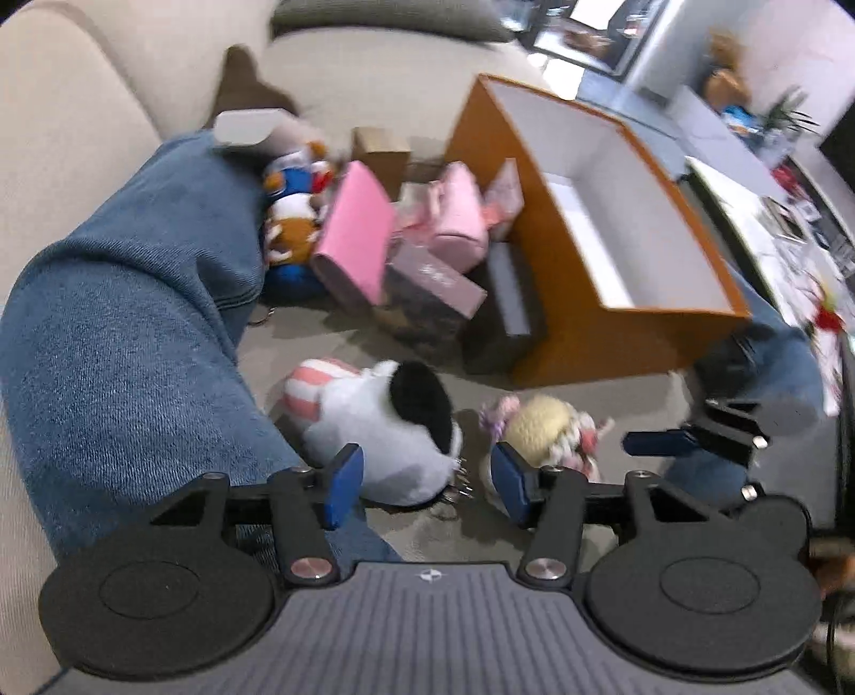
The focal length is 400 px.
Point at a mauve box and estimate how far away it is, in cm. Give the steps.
Pixel: (426, 305)
Edge pixels: (384, 275), (461, 328)
Apparent size = sqrt((461 - 384)^2 + (328 - 275)^2) = 93 px
Real size ≈ 6.0 cm
Distance = focal length * real size / apparent size = 400 * 6.0 / 93 = 25.8 cm
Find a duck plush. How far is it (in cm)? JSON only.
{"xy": [393, 409], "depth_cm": 20.9}
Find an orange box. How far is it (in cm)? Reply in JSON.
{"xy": [636, 288], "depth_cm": 42.3}
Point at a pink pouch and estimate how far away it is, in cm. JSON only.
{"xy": [452, 230], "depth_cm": 26.0}
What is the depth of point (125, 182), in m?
0.238
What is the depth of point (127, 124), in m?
0.231
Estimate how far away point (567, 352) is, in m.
0.273
